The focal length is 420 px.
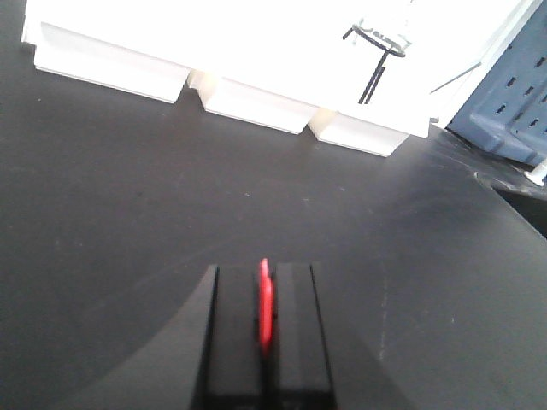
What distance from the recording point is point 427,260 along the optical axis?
0.416 m

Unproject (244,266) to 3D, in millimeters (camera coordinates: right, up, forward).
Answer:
(-13, -55, 293)

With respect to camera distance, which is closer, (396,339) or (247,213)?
(396,339)

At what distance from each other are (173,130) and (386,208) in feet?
0.807

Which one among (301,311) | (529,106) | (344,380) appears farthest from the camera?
(529,106)

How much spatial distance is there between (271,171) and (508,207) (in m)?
0.462

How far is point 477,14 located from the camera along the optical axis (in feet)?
2.470

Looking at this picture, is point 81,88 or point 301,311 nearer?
point 301,311

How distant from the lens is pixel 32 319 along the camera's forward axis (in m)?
0.201

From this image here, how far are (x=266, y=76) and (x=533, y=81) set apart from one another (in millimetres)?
723

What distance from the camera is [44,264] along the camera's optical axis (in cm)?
22.7

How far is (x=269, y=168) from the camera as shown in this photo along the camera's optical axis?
1.374 feet

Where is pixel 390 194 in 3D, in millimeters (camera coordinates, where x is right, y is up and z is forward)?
(152, -8, 504)

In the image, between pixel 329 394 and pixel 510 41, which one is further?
pixel 510 41

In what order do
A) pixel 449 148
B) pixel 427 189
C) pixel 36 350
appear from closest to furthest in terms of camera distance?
pixel 36 350 → pixel 427 189 → pixel 449 148

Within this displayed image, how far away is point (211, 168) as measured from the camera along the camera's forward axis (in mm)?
372

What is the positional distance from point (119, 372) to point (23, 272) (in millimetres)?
180

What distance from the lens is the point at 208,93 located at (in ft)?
1.465

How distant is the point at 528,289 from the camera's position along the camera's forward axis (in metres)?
0.468

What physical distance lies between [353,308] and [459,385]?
8.7 cm

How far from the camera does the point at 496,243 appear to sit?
1.739 feet

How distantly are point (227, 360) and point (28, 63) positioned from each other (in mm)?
376

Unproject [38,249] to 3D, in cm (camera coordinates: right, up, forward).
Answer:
(-12.2, -3.4, 23.2)
